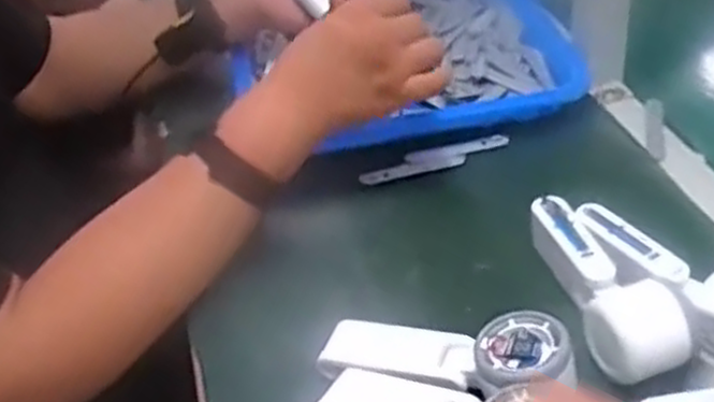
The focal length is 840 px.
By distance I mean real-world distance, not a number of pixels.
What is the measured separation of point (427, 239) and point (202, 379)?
0.20 meters

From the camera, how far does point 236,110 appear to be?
2.060 feet

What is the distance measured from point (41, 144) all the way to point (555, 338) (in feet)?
1.84

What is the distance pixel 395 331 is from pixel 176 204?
18.5 cm

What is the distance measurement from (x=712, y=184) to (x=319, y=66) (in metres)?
0.34

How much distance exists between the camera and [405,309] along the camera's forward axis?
0.59 metres

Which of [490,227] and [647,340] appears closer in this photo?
[647,340]

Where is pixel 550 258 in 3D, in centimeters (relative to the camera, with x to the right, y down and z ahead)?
(14.1, 4.2, 60.6)

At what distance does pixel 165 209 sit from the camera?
61.0cm

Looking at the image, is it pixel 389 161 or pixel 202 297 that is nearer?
pixel 202 297

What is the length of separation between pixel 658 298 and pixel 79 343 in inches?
15.08

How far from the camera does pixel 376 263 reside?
631 mm

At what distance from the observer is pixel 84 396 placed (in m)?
0.60

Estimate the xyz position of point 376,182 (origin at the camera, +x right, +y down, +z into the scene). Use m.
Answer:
(0.017, -0.016, 0.712)

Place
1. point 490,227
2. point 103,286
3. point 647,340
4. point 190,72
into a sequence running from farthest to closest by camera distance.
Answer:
point 190,72 > point 490,227 > point 103,286 > point 647,340

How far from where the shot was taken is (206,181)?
24.78 inches

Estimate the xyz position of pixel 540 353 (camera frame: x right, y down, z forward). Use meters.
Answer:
(0.110, 0.091, 0.495)

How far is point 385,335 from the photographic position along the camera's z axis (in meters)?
0.56

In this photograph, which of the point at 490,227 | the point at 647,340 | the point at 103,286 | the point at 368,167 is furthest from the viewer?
the point at 368,167

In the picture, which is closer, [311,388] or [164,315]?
[311,388]

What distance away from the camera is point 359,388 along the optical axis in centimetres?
52.7

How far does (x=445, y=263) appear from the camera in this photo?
62.6cm

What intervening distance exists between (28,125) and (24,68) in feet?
0.18
